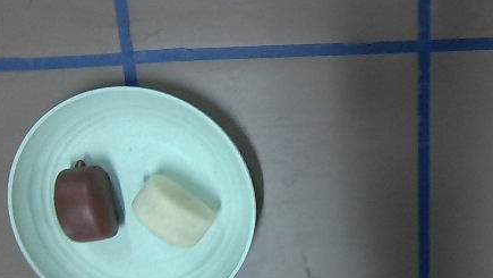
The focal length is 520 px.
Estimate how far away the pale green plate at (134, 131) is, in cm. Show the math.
Real size ~ 20.0 cm
Edge pixels: (8, 204), (254, 204)
Size in pixels = 254 - 8 = 246 px
Depth = focal length * real size / size in pixels = 520 * 20.0 / 246 = 42.3 cm
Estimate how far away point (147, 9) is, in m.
0.420
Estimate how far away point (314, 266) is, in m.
0.467
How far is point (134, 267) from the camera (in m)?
0.461
